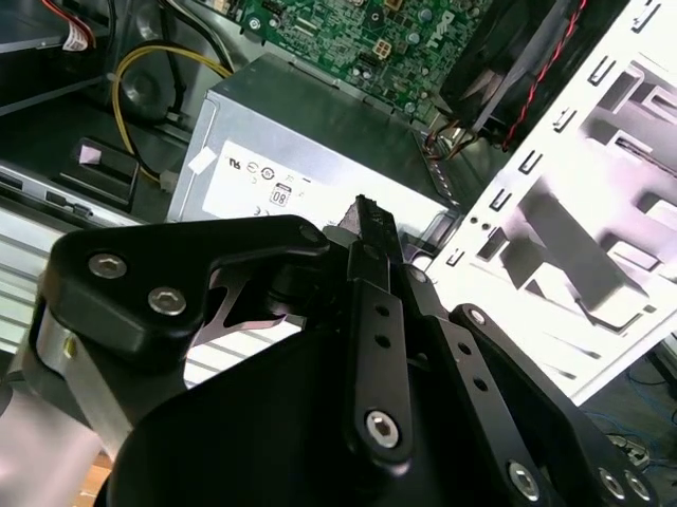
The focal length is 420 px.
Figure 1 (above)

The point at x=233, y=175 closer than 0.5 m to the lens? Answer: Yes
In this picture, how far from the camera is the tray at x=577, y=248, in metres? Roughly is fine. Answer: Approximately 0.31 m
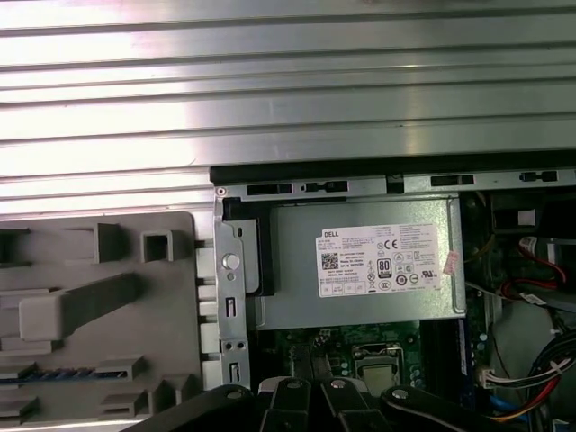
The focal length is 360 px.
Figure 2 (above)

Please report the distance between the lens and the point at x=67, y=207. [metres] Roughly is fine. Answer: Approximately 0.38 m
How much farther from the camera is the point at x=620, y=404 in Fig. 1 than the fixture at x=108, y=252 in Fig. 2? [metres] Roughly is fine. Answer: 1.37 m
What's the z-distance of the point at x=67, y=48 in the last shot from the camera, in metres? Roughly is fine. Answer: Approximately 0.38 m
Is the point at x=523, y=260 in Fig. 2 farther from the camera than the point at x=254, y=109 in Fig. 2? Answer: No
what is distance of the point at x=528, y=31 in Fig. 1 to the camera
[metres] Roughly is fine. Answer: Approximately 0.19 m
